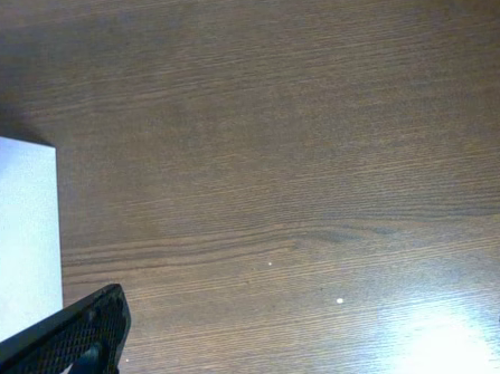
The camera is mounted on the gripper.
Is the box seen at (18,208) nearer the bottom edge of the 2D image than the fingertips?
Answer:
no
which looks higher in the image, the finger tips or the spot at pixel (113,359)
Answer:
the finger tips
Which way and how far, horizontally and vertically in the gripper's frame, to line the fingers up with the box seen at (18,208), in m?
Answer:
left: 0.245 m, down: 0.085 m
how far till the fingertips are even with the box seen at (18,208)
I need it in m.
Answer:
0.194 m
